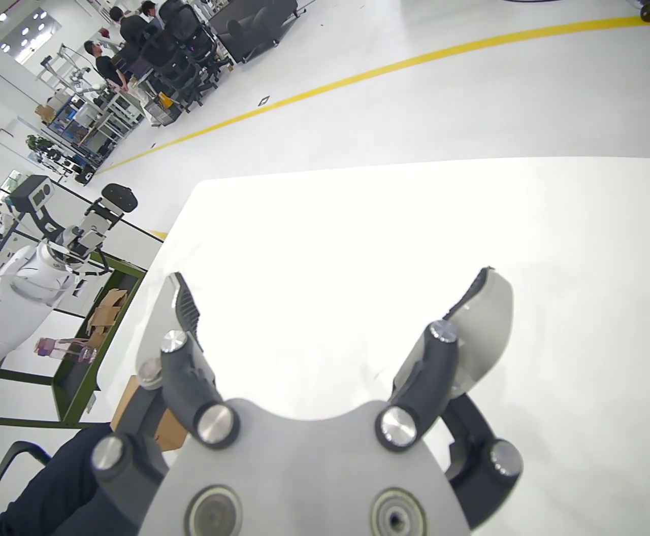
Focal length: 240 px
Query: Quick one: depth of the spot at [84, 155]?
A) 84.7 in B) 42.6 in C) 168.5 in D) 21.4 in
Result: C)
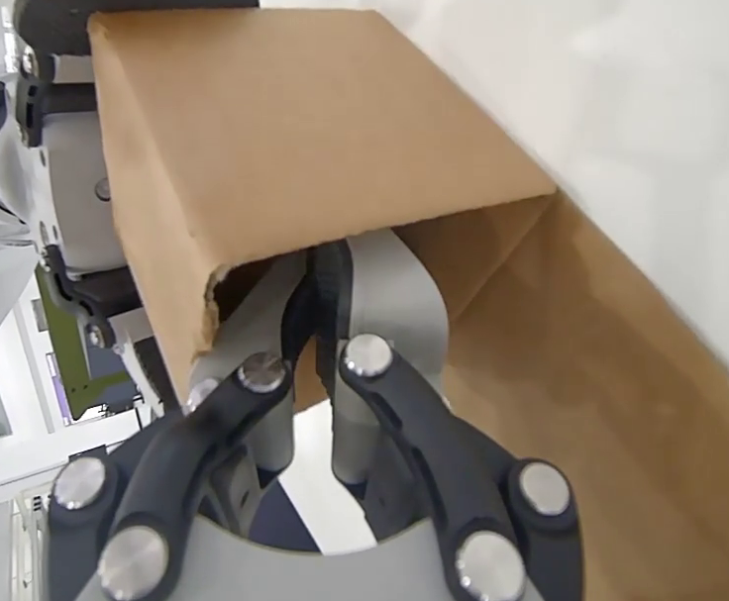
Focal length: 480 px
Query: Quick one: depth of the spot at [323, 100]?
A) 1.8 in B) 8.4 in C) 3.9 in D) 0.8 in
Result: C)
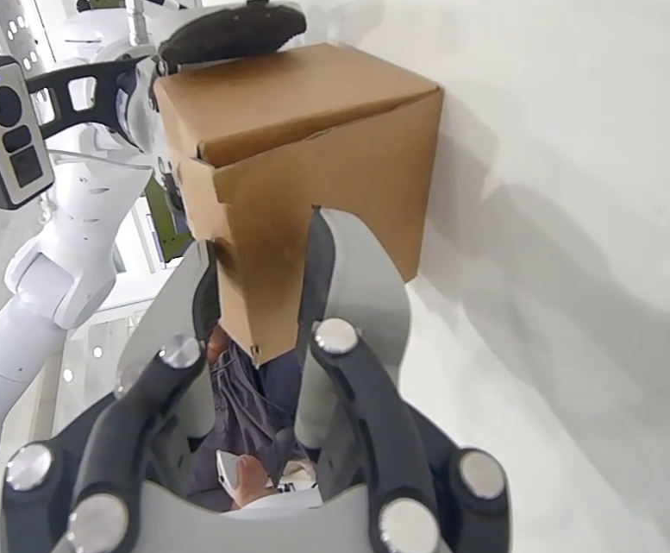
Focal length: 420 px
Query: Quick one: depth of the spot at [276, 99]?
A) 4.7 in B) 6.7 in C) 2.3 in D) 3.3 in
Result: A)
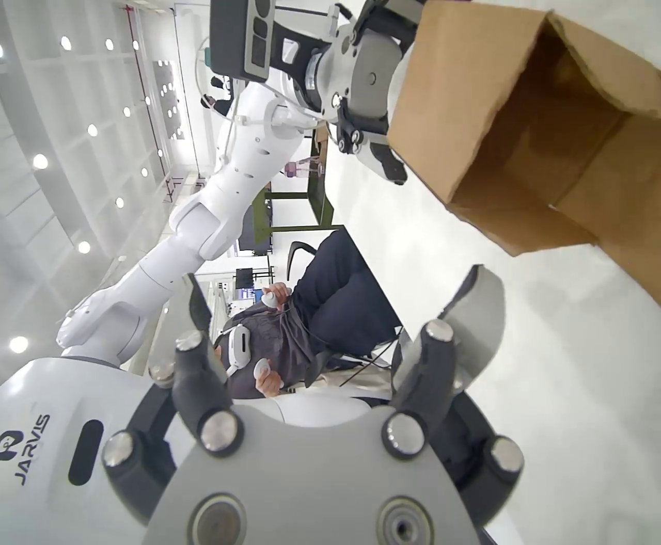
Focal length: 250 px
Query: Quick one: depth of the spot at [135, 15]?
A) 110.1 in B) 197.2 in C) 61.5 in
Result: B)
